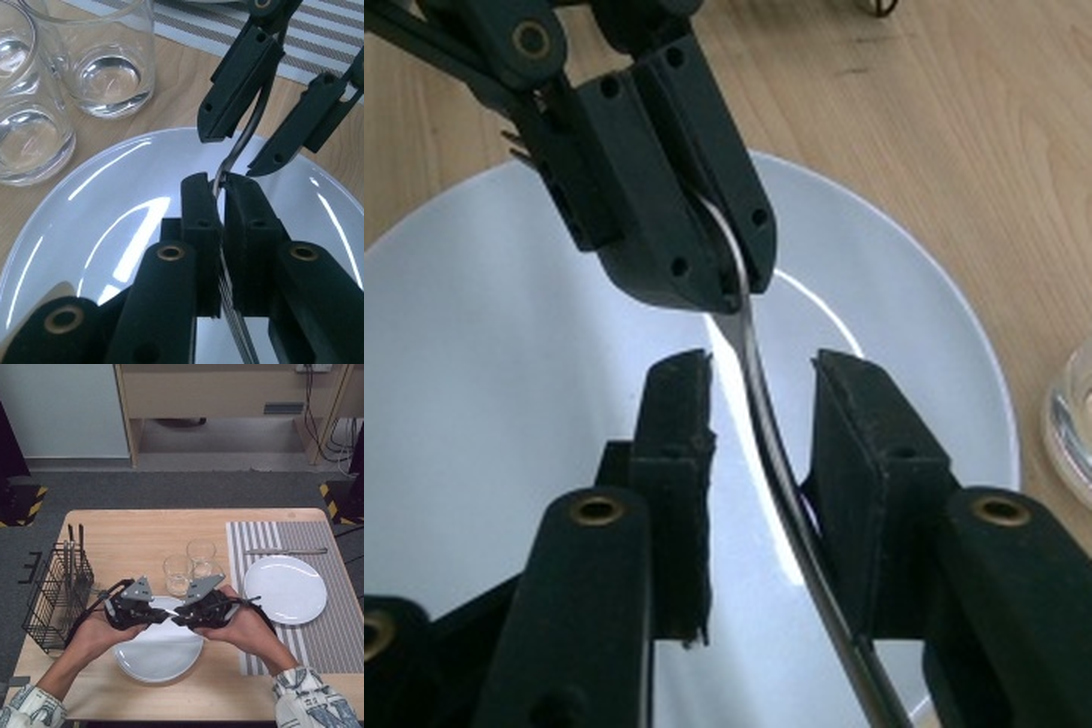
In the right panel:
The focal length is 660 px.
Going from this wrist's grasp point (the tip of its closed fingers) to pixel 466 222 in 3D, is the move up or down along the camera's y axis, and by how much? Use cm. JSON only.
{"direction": "up", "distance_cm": 5.2}

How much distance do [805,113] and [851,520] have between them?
231 mm

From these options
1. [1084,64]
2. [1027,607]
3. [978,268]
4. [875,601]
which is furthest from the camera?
[1084,64]

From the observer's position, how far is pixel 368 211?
0.239 m

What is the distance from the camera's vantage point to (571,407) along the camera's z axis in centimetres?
20.0

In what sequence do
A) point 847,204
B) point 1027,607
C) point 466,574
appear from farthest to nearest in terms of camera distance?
point 847,204 > point 466,574 > point 1027,607

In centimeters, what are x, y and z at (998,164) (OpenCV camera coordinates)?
(11.0, -8.1, 27.1)

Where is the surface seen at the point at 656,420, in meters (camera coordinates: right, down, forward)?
(-0.009, 0.007, 0.084)

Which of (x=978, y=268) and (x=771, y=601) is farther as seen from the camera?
(x=978, y=268)

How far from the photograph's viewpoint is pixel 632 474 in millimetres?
76

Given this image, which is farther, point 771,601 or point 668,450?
point 771,601

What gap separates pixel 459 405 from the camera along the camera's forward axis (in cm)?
19.4

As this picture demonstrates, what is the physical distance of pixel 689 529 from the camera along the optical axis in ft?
0.251

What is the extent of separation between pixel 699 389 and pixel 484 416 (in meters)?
0.124

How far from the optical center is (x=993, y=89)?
295 mm

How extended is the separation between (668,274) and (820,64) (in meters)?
0.227

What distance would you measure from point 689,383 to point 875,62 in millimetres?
259

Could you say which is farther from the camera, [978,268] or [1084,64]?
[1084,64]

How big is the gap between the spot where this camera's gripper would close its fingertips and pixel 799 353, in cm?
10.3

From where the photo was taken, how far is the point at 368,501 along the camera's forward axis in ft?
0.562

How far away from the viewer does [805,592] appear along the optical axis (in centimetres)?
17.3

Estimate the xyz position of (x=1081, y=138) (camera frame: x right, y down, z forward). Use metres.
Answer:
(0.149, -0.096, 0.283)

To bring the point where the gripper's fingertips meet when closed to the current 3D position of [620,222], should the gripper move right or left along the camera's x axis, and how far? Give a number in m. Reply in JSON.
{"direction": "left", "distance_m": 0.022}

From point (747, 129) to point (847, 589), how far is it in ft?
0.732

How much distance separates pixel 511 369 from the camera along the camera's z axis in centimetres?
20.3

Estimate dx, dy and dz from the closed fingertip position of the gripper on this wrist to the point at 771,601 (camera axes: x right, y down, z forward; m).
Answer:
(0.007, 0.056, 0.059)

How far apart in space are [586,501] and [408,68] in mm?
280
